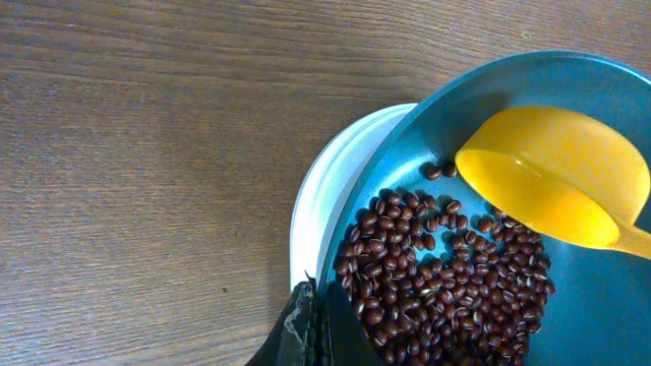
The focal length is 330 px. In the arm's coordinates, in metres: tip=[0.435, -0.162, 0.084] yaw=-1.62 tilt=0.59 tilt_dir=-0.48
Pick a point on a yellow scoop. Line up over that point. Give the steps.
Yellow scoop: at (547, 163)
Going straight down, the gripper lands at: (279, 256)
Error right in the image ≈ 0.073 m
Error up in the image ≈ 0.042 m
Image right, in the arm's axes = (cos(yaw), sin(yaw)) = (cos(-1.62), sin(-1.62)) = (-0.049, -0.999)
Image up, in the arm's axes = (-sin(yaw), cos(yaw)) = (0.999, -0.049)
Move = error right × image right + error up × image up = 0.073 × (-0.049, -0.999) + 0.042 × (0.999, -0.049) = (0.038, -0.075) m
New position = tip + move = (0.435, -0.162) + (0.038, -0.075) = (0.473, -0.237) m
Distance to move = √(0.038² + (-0.075)²) = 0.084 m
Lined up before the move (within 0.02 m)? 0.084 ≥ 0.02, so no
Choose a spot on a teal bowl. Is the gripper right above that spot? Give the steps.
Teal bowl: at (595, 333)
Going straight down, the gripper lands at: (279, 256)
Error right in the image ≈ 0.146 m
Error up in the image ≈ -0.034 m
Image right, in the arm's axes = (cos(yaw), sin(yaw)) = (cos(-1.62), sin(-1.62)) = (-0.049, -0.999)
Image up, in the arm's axes = (-sin(yaw), cos(yaw)) = (0.999, -0.049)
Move = error right × image right + error up × image up = 0.146 × (-0.049, -0.999) + (-0.034) × (0.999, -0.049) = (-0.041, -0.144) m
New position = tip + move = (0.435, -0.162) + (-0.041, -0.144) = (0.394, -0.306) m
Distance to move = √((-0.041)² + (-0.144)²) = 0.150 m
Lined up (within 0.02 m)? 0.150 ≥ 0.02, so no
